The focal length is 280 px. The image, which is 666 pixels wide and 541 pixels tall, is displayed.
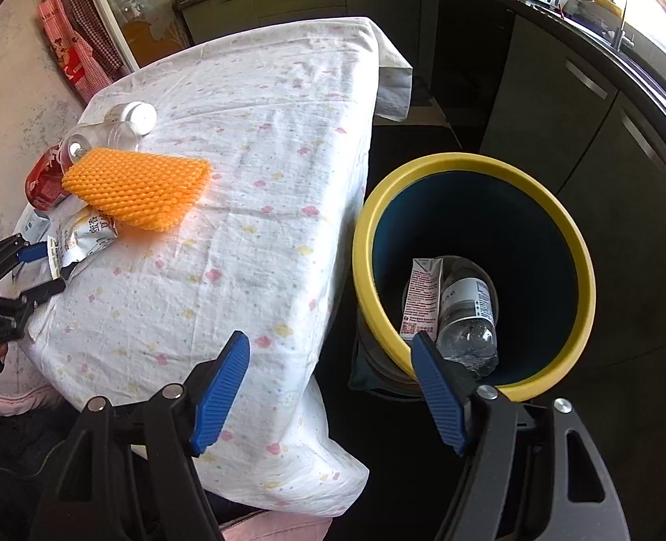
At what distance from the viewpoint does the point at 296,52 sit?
0.294 meters

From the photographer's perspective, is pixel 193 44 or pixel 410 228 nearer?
pixel 410 228

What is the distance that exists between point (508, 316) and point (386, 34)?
154.0 centimetres

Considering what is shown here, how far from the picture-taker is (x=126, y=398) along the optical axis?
13.6 centimetres

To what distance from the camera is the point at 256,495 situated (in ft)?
0.389

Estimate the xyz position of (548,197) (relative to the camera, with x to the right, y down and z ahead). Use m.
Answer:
(0.218, -0.072, 0.215)

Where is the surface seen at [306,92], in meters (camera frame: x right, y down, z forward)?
(-0.026, -0.179, 0.241)

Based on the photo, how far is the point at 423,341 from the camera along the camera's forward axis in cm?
10.4

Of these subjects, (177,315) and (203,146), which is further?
(203,146)

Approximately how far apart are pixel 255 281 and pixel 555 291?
0.905 feet

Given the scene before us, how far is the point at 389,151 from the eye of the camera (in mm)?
1086

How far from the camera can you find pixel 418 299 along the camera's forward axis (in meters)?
0.281

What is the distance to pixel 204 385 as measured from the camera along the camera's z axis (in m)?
0.076

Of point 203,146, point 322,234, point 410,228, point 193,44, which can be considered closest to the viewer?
point 322,234

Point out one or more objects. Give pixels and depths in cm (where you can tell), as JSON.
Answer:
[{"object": "yellow-rimmed bin", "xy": [574, 250]}, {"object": "small drink carton", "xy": [423, 296], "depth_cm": 28.2}, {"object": "clear plastic bottle", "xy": [469, 323]}]

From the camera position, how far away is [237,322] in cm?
15.2

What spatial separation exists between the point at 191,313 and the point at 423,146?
1.185 m

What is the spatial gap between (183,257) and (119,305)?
0.067 metres
